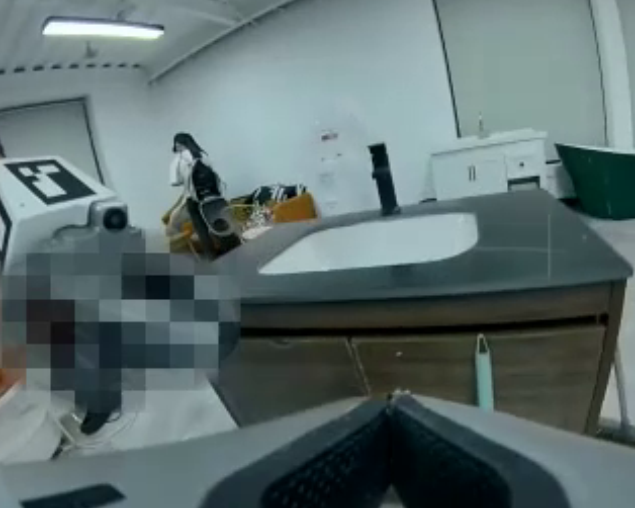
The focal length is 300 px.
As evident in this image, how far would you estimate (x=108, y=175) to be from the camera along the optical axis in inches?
155.39

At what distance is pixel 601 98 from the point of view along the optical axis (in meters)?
1.94

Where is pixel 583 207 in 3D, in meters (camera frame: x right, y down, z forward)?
(2.373, -0.425, 2.103)

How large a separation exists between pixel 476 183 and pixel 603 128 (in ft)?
5.04

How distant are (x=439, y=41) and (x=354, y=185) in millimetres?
1733

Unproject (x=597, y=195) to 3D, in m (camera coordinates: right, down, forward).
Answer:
(2.265, -0.490, 1.839)

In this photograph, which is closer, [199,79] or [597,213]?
[597,213]

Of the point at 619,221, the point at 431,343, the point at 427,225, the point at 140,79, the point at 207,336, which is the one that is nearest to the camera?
the point at 207,336

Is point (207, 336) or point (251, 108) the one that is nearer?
point (207, 336)

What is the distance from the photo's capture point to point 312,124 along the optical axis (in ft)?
11.19

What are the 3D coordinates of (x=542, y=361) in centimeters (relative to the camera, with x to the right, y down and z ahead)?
(30.3, 15.4, 33.8)

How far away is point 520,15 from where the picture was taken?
2035mm

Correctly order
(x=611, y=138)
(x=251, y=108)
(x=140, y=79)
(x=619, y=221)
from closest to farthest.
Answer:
(x=619, y=221), (x=611, y=138), (x=251, y=108), (x=140, y=79)

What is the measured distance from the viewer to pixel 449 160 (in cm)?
238.2

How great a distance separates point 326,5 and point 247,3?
0.94 metres

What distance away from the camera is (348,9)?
8.974 feet

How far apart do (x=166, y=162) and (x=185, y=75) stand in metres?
1.34

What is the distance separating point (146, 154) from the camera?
439.4 centimetres

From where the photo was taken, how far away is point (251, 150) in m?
3.93

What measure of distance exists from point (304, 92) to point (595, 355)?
3.65 metres

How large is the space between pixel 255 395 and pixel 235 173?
3932mm

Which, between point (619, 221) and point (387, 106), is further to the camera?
point (387, 106)

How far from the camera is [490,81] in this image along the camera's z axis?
7.937 feet
